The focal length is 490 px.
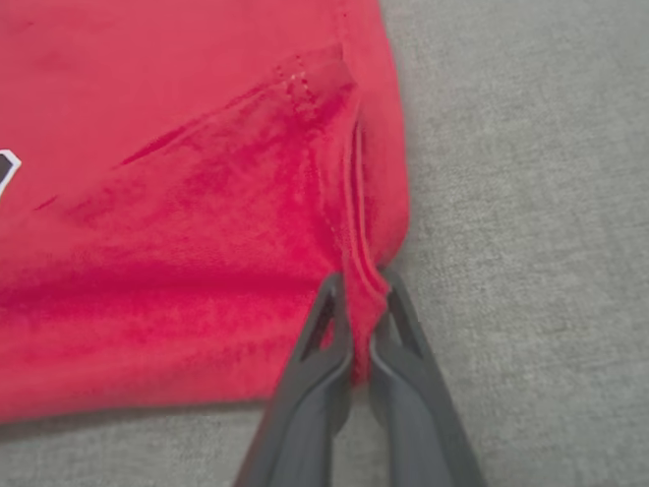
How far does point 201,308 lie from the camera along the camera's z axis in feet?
0.384

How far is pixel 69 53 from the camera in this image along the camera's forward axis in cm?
19.3

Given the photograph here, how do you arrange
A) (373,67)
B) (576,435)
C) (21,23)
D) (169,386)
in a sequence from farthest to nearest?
(21,23) > (373,67) > (169,386) > (576,435)

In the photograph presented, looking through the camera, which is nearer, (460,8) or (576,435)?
(576,435)

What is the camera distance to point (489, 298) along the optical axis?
10.5 centimetres

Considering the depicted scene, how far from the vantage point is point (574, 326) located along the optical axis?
9.7 centimetres

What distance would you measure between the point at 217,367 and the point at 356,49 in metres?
0.100

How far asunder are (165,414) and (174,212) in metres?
0.046

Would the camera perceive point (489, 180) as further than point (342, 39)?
No

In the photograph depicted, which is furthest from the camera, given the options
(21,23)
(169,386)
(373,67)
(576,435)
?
(21,23)

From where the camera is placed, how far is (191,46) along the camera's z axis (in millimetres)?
171

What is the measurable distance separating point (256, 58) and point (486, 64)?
7.3 centimetres

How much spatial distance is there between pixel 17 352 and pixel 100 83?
0.099 meters

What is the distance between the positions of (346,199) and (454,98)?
0.054 meters

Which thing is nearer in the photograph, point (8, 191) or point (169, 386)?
point (169, 386)

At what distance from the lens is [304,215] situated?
0.379 feet

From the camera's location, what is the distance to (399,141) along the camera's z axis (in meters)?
0.125

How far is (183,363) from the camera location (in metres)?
0.111

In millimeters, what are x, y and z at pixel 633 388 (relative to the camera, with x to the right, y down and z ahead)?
(58, 27, 90)

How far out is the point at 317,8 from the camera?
16.2 centimetres

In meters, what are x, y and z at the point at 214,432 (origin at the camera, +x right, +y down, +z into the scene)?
(-0.023, 0.040, 0.108)

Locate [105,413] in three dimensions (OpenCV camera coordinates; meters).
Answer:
(-0.049, 0.038, 0.115)

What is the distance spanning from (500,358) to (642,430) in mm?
27
